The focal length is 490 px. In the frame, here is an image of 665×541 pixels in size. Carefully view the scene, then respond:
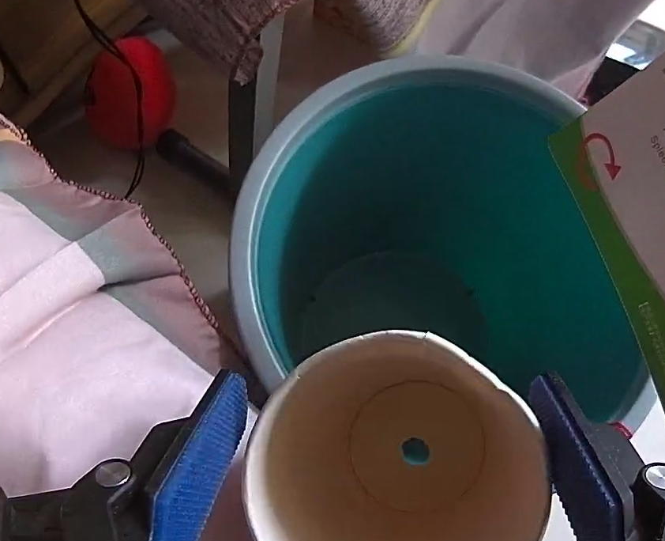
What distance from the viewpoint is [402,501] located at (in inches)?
5.25

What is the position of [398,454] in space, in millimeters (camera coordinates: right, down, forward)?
(19, 55, 136)

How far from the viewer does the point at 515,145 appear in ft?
0.94

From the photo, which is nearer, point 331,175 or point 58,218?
point 58,218

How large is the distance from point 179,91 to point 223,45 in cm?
50.4

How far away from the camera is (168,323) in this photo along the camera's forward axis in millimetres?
170

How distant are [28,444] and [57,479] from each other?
0.48 inches

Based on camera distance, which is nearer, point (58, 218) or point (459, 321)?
point (58, 218)

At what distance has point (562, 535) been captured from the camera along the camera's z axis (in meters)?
0.55

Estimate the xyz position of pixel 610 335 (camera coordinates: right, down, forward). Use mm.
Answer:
(168, 41, 260)

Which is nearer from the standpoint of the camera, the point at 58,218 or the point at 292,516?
the point at 292,516

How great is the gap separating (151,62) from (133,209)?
0.53 m

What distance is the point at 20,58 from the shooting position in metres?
0.48

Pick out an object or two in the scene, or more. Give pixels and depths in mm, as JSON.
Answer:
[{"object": "red ball", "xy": [130, 92], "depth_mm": 582}, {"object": "teal bin", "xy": [399, 218], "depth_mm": 410}, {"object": "pink paper cup", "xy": [399, 487], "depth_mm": 134}]

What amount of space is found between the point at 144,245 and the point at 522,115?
0.22m

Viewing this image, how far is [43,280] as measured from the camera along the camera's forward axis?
128 mm

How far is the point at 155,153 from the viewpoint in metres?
0.69

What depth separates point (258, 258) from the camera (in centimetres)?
21.9
